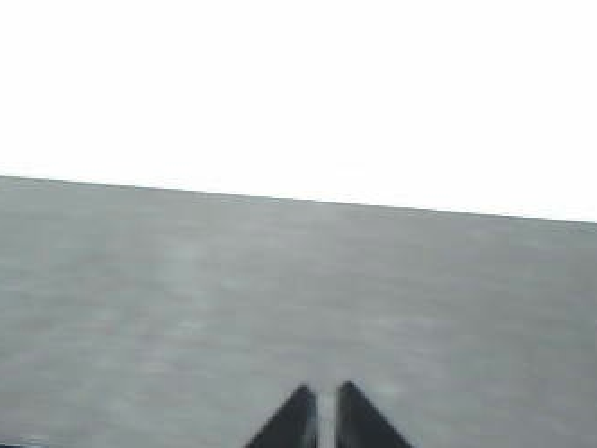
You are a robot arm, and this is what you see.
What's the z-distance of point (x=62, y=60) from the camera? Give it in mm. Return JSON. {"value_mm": 764}
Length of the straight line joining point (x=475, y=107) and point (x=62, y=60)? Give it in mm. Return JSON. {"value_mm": 383}
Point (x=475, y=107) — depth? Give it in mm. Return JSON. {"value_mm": 700}
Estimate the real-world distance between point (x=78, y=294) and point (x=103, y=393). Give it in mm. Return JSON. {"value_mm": 127}
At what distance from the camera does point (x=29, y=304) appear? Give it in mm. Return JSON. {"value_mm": 612}
